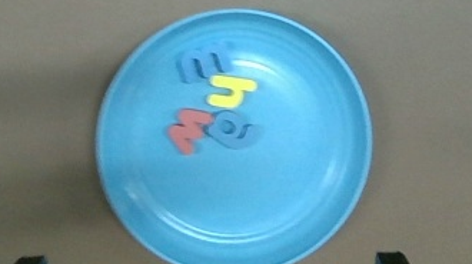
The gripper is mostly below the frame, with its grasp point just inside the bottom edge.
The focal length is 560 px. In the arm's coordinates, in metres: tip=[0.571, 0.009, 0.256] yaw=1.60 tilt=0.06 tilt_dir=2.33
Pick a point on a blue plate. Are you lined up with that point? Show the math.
Blue plate: at (233, 137)
Going straight down, the gripper lands at: (218, 115)
Error right in the picture: about 0.011 m
Error up in the picture: about -0.017 m
Picture right, in the arm's axes = (cos(yaw), sin(yaw)) = (cos(1.60), sin(1.60)) = (-0.029, 1.000)
Picture up, in the arm's axes = (-sin(yaw), cos(yaw)) = (-1.000, -0.029)
Move = error right * picture right + error up * picture up = 0.011 * (-0.029, 1.000) + (-0.017) * (-1.000, -0.029) = (0.017, 0.011) m
Target = tip + move = (0.571, 0.009) + (0.017, 0.011) = (0.588, 0.020) m
Distance to move = sqrt(0.017^2 + 0.011^2) = 0.02025 m
Lined up (within 0.02 m)? 0.02025 >= 0.02, so no
